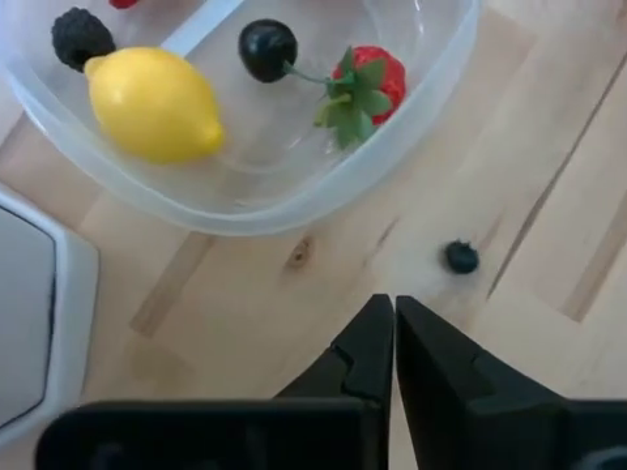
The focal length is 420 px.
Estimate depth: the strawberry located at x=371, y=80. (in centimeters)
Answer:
Roughly 18.8 centimeters.
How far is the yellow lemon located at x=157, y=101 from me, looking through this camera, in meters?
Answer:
Somewhere near 0.189 meters.
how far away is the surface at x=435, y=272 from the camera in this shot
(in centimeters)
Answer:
21.4 centimeters, roughly.
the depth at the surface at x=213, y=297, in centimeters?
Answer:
Close to 21.8 centimeters.
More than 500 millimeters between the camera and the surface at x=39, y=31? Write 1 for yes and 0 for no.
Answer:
0
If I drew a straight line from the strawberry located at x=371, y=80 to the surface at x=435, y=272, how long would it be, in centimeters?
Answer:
10.0 centimeters or so.
